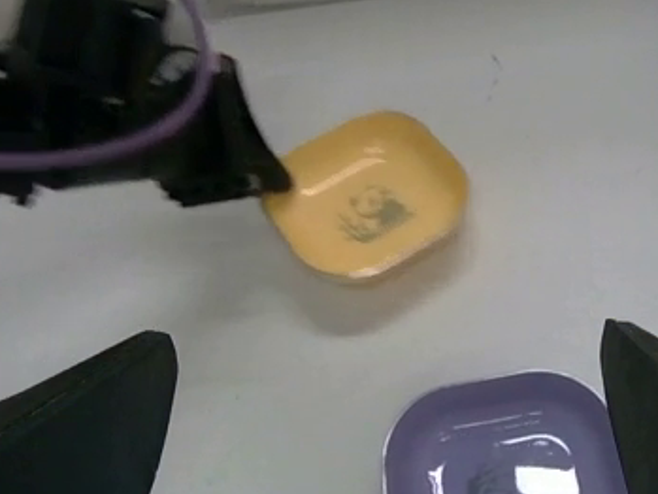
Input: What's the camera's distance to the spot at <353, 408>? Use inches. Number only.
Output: 20.2
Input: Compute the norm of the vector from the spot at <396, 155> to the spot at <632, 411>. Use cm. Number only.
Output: 48.5
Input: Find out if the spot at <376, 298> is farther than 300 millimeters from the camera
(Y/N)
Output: Y
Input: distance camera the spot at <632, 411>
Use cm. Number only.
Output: 12.4
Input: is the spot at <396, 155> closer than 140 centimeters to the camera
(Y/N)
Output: Y
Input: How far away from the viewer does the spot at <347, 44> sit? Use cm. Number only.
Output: 75.3
